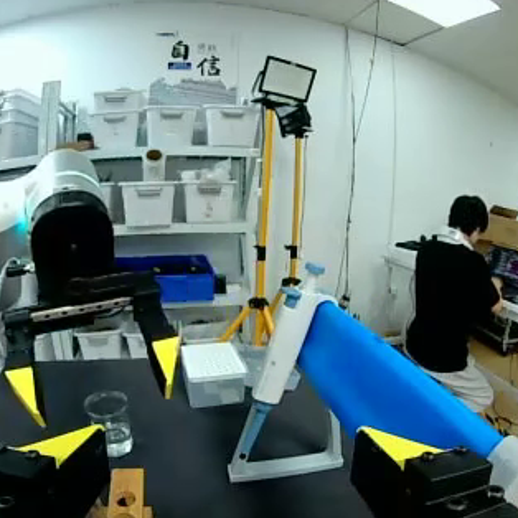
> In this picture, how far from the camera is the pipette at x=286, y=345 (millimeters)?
The camera is 322 millimeters from the pipette at x=286, y=345.
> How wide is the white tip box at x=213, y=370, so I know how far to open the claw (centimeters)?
Somewhere near 11.0 centimeters.
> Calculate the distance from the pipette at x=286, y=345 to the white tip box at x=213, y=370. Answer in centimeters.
It's about 30.5 centimeters.
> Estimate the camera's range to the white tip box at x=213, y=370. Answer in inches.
I'd say 23.8 inches.
